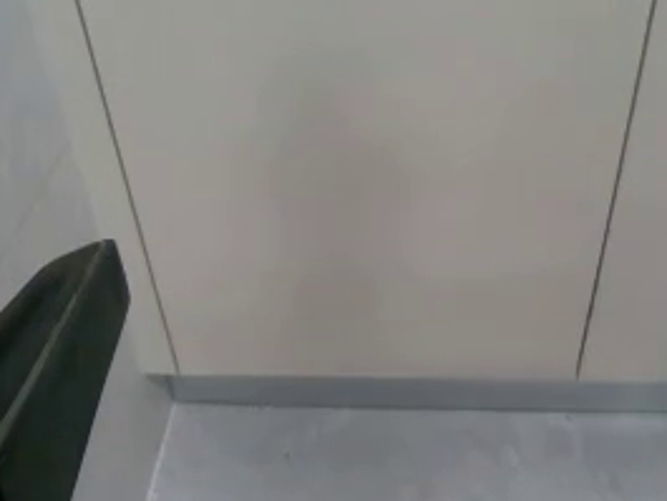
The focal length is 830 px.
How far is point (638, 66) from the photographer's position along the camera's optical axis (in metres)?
0.608

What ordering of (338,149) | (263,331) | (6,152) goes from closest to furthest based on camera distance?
(6,152), (338,149), (263,331)

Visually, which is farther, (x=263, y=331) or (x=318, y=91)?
(x=263, y=331)

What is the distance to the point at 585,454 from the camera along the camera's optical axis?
2.902 ft

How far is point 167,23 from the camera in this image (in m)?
0.614

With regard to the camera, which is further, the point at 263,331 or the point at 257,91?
the point at 263,331

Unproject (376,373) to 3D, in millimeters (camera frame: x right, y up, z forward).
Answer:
(43, -126, 831)

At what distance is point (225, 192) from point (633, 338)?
0.411m

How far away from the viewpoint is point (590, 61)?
1.991 feet

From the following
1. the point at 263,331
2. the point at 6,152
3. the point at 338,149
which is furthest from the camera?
the point at 263,331

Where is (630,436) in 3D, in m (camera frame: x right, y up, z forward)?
(0.333, -0.210, 0.900)

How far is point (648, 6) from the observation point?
579mm

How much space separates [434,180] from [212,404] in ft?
1.408

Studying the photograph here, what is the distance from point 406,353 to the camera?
0.814 meters

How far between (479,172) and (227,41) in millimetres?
222

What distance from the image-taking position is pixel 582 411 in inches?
36.58

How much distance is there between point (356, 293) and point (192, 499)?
297 millimetres

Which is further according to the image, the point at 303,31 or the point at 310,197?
the point at 310,197

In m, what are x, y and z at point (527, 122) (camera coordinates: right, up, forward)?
(0.150, 0.099, 0.642)

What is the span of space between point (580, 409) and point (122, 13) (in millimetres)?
645

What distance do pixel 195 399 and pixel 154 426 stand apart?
0.072 m

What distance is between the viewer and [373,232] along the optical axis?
720 mm

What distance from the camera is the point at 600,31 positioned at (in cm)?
59.1
